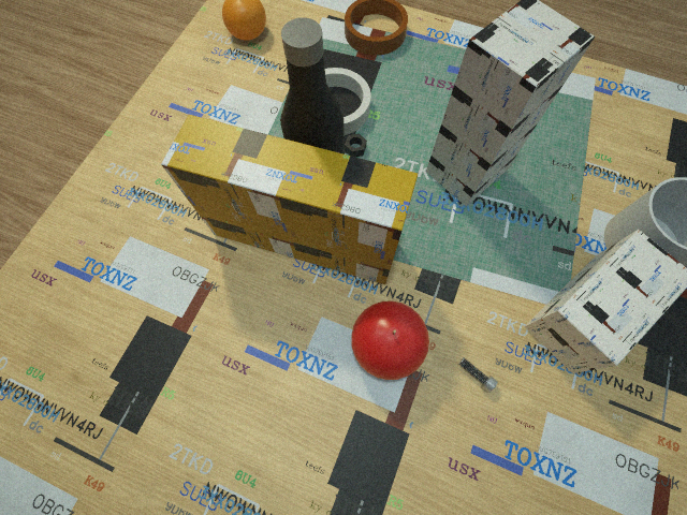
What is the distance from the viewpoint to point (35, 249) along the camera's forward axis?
0.48 meters

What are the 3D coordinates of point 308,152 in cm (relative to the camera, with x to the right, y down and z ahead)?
(-3.0, -9.1, 35.0)

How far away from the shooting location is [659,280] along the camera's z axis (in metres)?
0.38

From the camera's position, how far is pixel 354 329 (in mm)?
396

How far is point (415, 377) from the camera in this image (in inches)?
16.85

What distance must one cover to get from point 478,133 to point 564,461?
337mm

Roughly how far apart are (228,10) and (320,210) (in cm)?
40.1

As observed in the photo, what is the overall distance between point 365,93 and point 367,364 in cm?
35.4

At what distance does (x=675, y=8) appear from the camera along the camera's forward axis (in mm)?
1495

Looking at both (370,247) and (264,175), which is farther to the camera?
(370,247)

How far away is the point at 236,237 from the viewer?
0.47 meters

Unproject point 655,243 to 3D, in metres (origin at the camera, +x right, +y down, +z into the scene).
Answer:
(0.309, -0.014, 0.398)

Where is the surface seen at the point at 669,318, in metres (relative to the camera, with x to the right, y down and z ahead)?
(0.364, 0.068, 0.448)

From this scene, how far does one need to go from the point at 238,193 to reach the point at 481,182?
26.8 centimetres

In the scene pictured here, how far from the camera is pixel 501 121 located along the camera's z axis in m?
0.36

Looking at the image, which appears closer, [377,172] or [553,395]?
[377,172]

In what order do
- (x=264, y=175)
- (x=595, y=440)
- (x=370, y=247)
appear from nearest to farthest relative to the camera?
(x=264, y=175) < (x=370, y=247) < (x=595, y=440)

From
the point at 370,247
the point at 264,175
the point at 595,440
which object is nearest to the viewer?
the point at 264,175

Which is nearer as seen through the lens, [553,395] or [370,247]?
[370,247]

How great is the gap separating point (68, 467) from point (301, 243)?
12.67 inches

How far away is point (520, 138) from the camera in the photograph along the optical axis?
16.73 inches

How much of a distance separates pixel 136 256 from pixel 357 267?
0.27 meters

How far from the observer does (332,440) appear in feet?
1.33
